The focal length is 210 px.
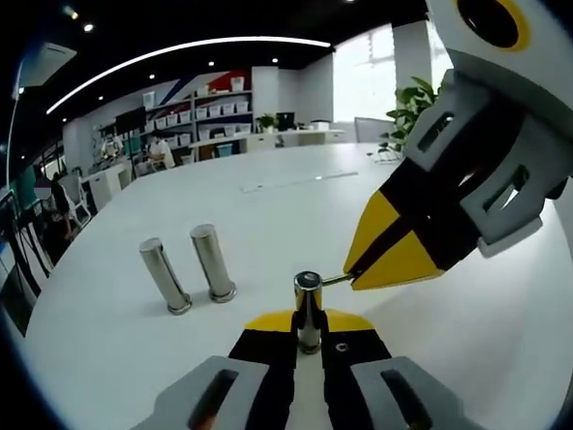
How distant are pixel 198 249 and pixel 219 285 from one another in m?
0.037

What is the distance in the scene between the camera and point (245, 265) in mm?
204

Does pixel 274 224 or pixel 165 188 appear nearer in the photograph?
pixel 274 224

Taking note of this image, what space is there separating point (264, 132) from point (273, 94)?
7.810 feet

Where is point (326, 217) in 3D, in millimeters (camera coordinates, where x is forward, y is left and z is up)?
(291, -58, -3)

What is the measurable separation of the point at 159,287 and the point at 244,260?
3.86 inches

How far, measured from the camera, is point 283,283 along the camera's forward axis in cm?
17.8

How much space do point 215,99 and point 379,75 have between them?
370.7cm

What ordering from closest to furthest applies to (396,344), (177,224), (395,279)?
(395,279), (396,344), (177,224)

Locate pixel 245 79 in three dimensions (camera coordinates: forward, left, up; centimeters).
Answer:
(439.1, 113.4, 346.5)

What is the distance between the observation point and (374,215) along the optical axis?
0.315 ft

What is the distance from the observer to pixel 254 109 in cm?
461.1

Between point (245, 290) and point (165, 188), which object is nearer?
point (245, 290)

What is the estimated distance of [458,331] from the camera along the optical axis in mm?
96

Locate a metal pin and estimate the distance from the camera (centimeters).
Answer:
(308, 297), 9.4 centimeters

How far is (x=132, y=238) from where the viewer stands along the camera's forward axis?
10.63 inches

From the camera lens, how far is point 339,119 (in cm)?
388.9

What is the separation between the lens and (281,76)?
15.238 feet
